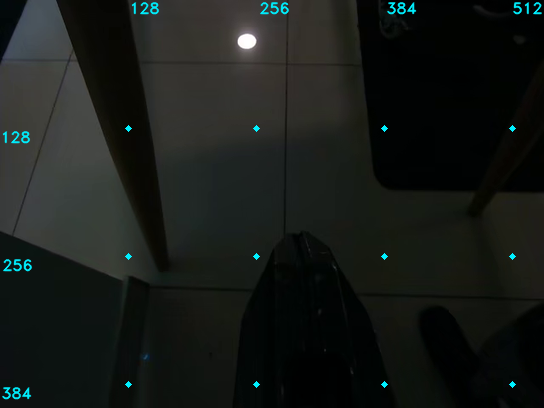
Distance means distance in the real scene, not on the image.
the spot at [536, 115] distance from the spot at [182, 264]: 25.7 in.
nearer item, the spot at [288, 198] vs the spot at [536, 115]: The spot at [536, 115].
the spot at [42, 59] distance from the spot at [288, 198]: 30.1 in.
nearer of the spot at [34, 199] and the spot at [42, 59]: The spot at [34, 199].
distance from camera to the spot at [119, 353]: 22.3 in.
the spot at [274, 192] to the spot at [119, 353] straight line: 17.1 in.
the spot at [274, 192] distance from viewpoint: 30.4 in.
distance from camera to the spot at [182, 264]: 27.5 in.
